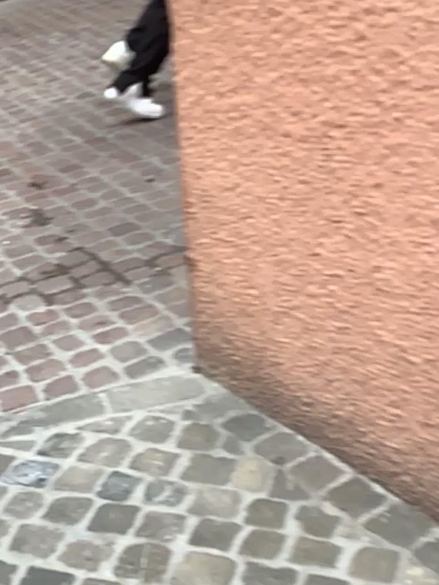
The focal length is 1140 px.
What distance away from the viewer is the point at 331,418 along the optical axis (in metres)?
2.30

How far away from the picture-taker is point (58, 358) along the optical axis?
9.22 feet

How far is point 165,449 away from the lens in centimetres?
241

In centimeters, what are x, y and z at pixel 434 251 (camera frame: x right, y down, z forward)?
(36, -7, 193)

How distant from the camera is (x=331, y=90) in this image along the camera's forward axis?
2029 mm

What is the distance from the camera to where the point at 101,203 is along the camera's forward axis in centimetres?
386

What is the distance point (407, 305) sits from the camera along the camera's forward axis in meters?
2.03

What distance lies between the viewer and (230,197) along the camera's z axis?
7.78 feet

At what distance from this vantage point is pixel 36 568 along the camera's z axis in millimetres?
2106

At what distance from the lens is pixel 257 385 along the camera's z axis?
8.19ft
